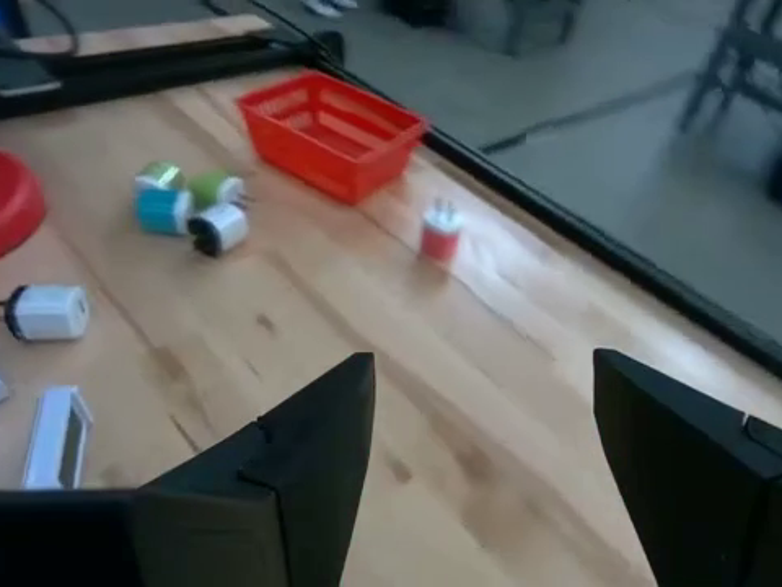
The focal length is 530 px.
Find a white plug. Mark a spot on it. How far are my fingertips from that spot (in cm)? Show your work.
Where the fingertips would meet: at (496, 380), depth ≈ 10.9 cm
White plug: at (44, 308), depth ≈ 32.1 cm
Ahead = object depth - fingertip depth = 32.1 - 10.9 = 21.2 cm
Right of the fingertips ≈ -25.5 cm
Down from the fingertips ≈ -0.7 cm
Straight-line distance = √(ahead² + right² + down²) = √(21.2² + (-25.5)² + (-0.7)²) = 33.2 cm
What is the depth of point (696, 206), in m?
2.30
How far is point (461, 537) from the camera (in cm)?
29.2
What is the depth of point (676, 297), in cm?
45.7
